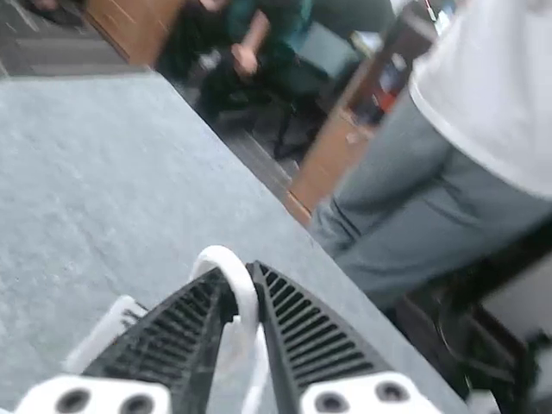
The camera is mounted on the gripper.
Between the spot at (178, 392) and the spot at (335, 217), the one that lies farther from the camera is the spot at (335, 217).
The range from the camera to the spot at (197, 285) is twelve centimetres.
Comparing the spot at (517, 107) with the spot at (431, 395), the nearer to the camera is the spot at (431, 395).
Out of the spot at (281, 14) and the spot at (305, 272), closest to the camera is the spot at (305, 272).
The spot at (431, 395) and the spot at (178, 392) sit about fifty-two centimetres from each other.
In the real scene, the spot at (281, 14) and the spot at (517, 107) are separated by one hundred three centimetres, point to point.
